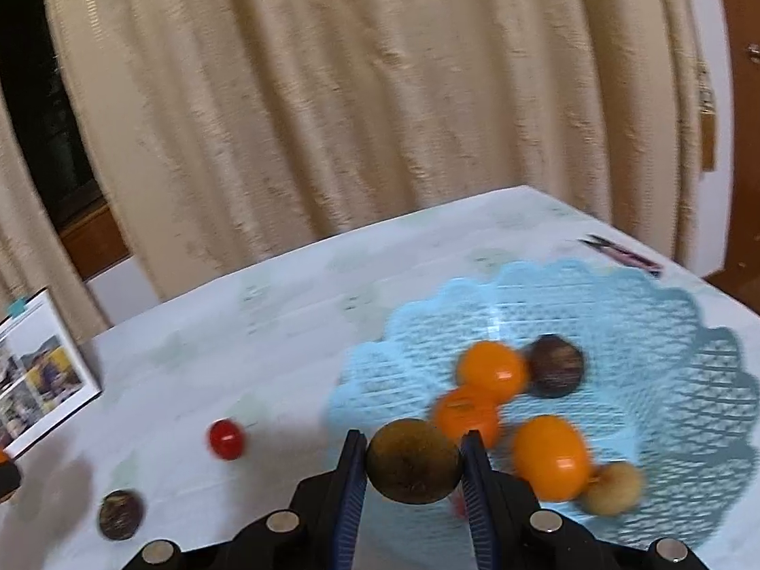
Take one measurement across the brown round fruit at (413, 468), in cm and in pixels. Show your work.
Actual size ≈ 2.5 cm
Opposite edges: (413, 418), (413, 504)
Apparent size = 504 - 418 = 86 px
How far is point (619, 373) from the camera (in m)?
0.233
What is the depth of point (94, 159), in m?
0.461
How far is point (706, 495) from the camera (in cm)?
13.2
